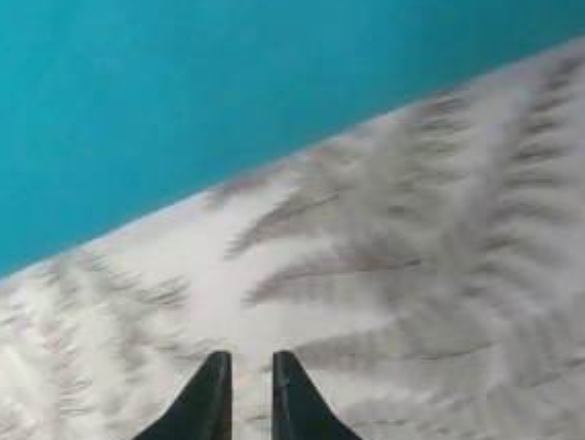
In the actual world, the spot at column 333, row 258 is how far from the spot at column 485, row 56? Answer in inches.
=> 2.2 in
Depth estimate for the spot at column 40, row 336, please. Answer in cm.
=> 22.2 cm
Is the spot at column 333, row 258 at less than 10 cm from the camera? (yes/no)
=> no
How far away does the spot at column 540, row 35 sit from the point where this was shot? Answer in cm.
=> 15.8 cm
